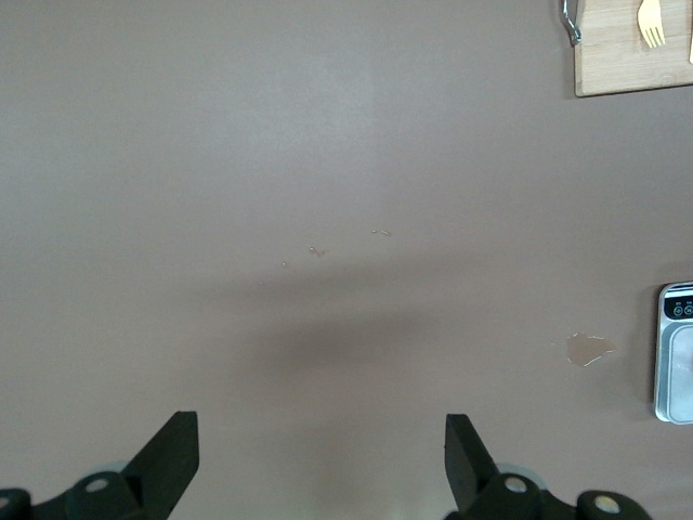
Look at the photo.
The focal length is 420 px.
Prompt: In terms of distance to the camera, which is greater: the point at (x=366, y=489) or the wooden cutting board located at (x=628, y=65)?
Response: the point at (x=366, y=489)

